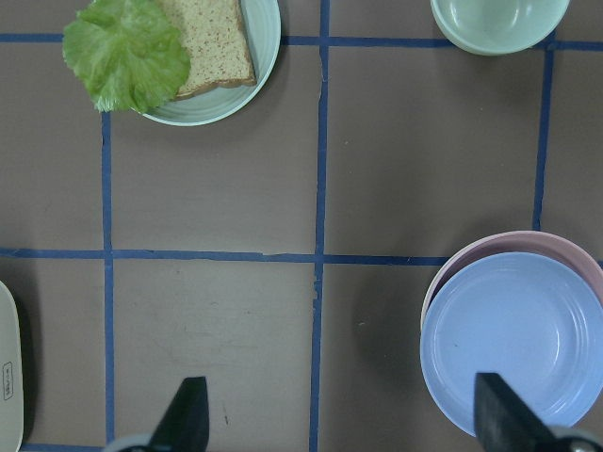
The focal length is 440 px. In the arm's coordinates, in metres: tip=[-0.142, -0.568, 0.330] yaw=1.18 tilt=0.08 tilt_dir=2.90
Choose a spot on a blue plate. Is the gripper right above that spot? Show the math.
Blue plate: at (515, 315)
Where the gripper would land: (321, 267)
Error right in the picture ≈ 0.219 m
Error up in the picture ≈ -0.059 m
Picture right, in the arm's axes = (cos(yaw), sin(yaw)) = (cos(1.18), sin(1.18)) = (0.381, 0.925)
Picture up, in the arm's axes = (-sin(yaw), cos(yaw)) = (-0.925, 0.381)
Move = error right · picture right + error up · picture up = 0.219 · (0.381, 0.925) + (-0.059) · (-0.925, 0.381) = (0.138, 0.180) m
Goal = tip + move = (-0.142, -0.568) + (0.138, 0.180) = (-0.004, -0.388) m
Distance to move = √(0.138² + 0.180²) = 0.227 m
Lined up (within 0.02 m)? 0.227 ≥ 0.02, so no
